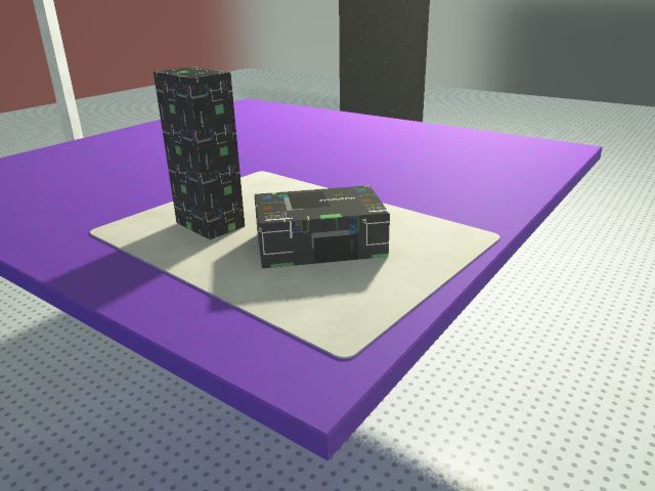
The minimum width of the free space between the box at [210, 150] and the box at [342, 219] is 3.2 centimetres.
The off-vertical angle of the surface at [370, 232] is 0 degrees.
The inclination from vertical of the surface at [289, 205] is 90 degrees.
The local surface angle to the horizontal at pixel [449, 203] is 0 degrees.
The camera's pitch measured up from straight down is 64 degrees.
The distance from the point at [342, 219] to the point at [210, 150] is 19.0 centimetres.
